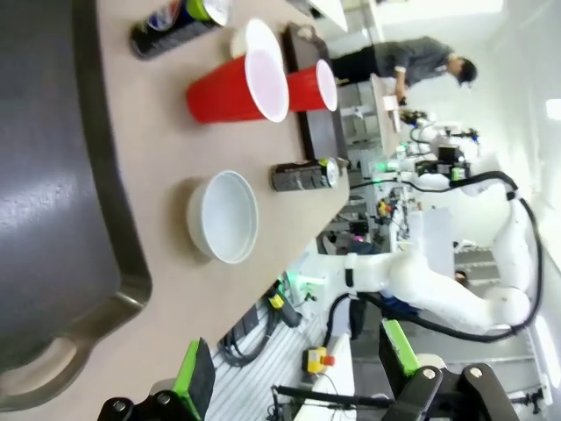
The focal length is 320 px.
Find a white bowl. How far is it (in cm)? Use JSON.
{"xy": [223, 215], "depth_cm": 44.1}
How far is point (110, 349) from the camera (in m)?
0.286
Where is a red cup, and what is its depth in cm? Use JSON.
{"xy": [244, 89], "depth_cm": 33.0}
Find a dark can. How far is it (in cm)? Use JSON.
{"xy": [312, 174], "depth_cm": 53.7}
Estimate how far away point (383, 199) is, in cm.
241.5
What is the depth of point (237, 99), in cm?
34.3
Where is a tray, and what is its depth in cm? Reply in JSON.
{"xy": [74, 276], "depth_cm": 24.8}
